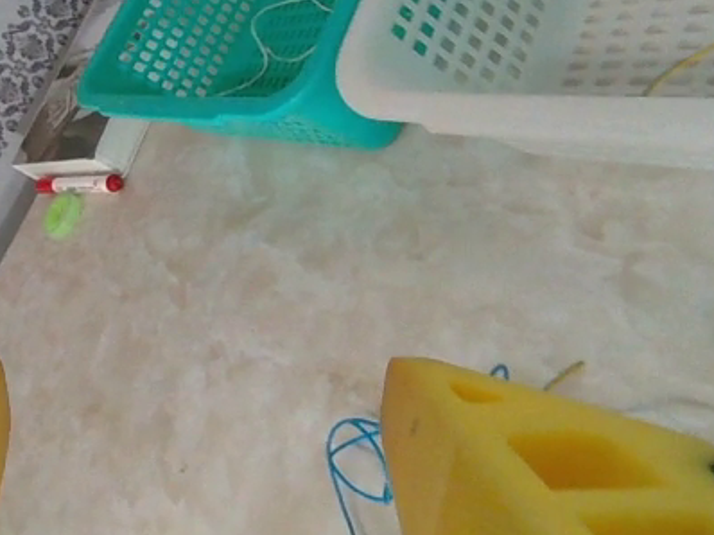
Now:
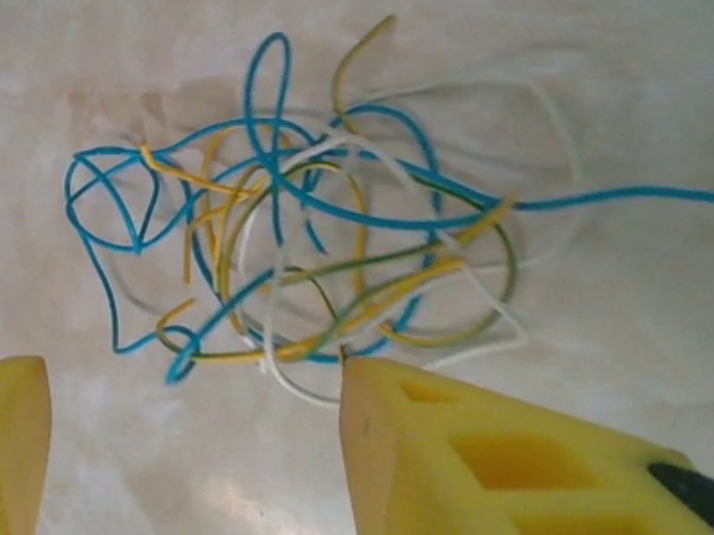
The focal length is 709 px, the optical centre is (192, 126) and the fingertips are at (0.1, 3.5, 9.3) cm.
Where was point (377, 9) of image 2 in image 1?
[571, 355]
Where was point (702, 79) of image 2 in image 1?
out of view
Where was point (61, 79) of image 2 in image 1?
[324, 362]
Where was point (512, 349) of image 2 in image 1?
out of view
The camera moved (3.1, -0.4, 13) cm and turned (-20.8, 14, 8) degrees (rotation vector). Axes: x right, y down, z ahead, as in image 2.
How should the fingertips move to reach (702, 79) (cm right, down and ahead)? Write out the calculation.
Match in image 1: out of view, so can't triangulate
Depth ≈ 15.0 cm
Right of the camera ≈ 11.0 cm
Down from the camera ≈ -1.0 cm
Offset = (right, down, depth) − fingertips = (11.0, -1.0, 15.0) − (0.1, 3.5, 9.3) = (10.9, -4.5, 5.7) cm
Between the fingers? no
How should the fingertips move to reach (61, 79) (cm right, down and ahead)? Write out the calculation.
Match in image 1: (324, 362)
Lens distortion: small
Without the rotation = (324, 362) rotated by (20.8, -14, -8) degrees = (158, 87)
Shift in x = 158 − 61 = 97 px
Pixels from centre = 158 − 192 = -34 px
Depth = (focal length × move right − pixels from centre × move ahead) / shift = (709 × 3.1 − (-34) × 13) / 97 = (2197.9 − (-442)) / 97 = 2639.9 / 97 = 27.2 cm
Right of the camera = (x − centre x) × depth / focal length = (61 − 192) × 27.2 / 709 = -5.0 cm
Down from the camera = (y − centre y) × depth / focal length = (79 − 126) × 27.2 / 709 = -1.8 cm
Offset = (right, down, depth) − fingertips = (-5.0, -1.8, 27.2) − (0.1, 3.5, 9.3) = (-5.1, -5.3, 17.9) cm
Between the fingers? no
